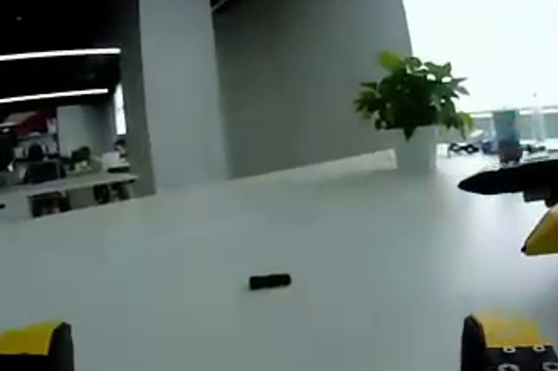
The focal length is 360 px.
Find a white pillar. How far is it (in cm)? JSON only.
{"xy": [177, 150], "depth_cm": 282.1}
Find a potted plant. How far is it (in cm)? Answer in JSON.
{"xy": [415, 94], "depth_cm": 94.0}
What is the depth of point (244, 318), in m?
0.28
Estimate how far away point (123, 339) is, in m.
0.25
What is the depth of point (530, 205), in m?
0.44
